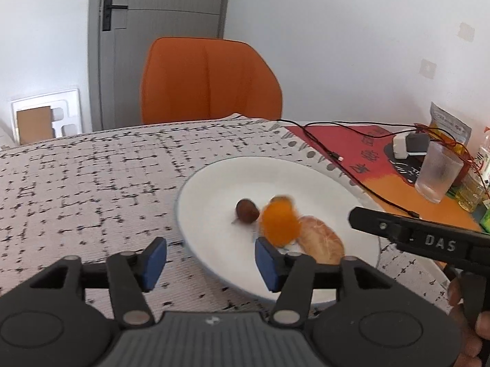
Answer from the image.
- After rotating the image 360 degrees, is the small brown fruit at <246, 209> on the left or right of the peeled fruit at <321, 239>?
- Left.
- Nudging the peeled fruit at <321, 239> so it sits nearer the image's vertical centre line means moving it which way, right or left?
- Left.
